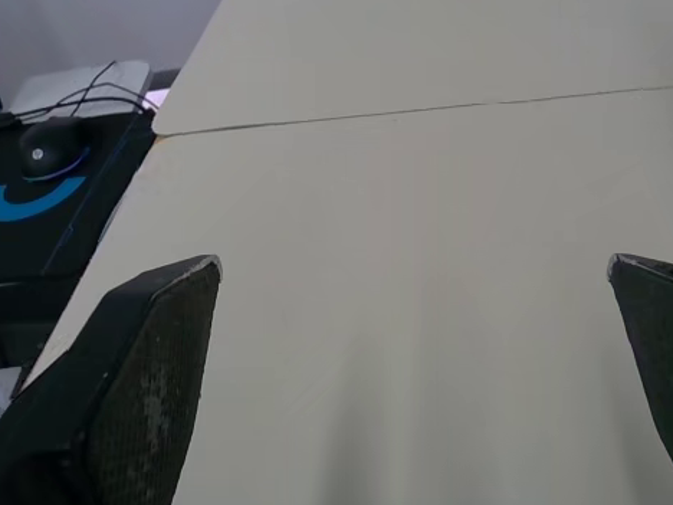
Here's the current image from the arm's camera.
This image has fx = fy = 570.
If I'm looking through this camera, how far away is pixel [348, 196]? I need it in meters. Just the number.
0.25

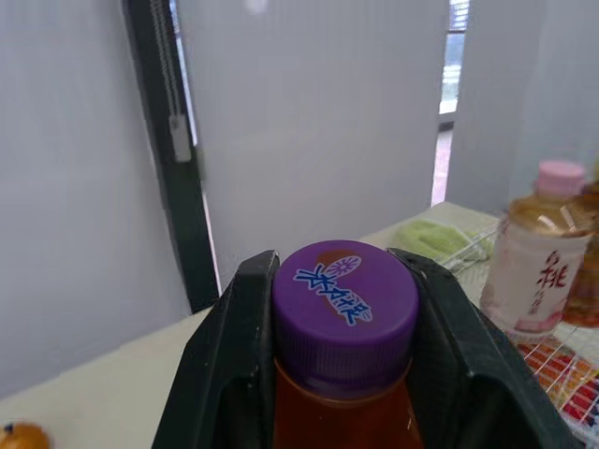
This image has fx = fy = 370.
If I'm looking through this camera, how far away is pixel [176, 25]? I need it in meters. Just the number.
0.50

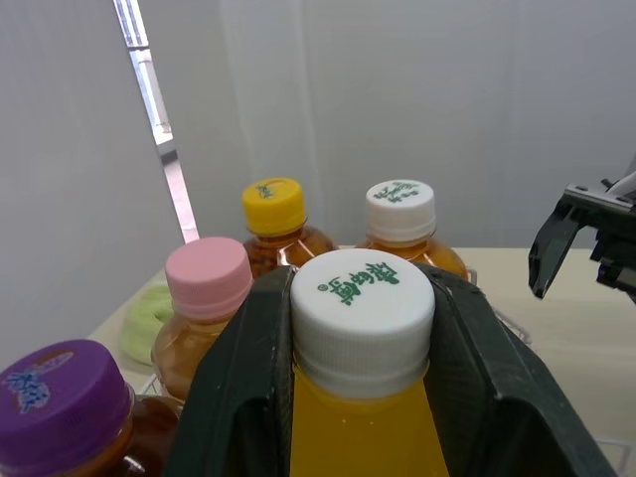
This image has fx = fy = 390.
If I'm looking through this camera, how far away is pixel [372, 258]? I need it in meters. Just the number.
0.09

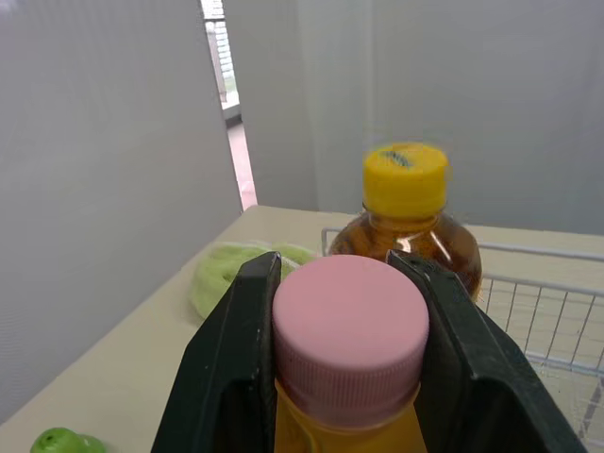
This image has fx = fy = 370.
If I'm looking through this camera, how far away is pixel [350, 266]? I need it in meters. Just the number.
0.08

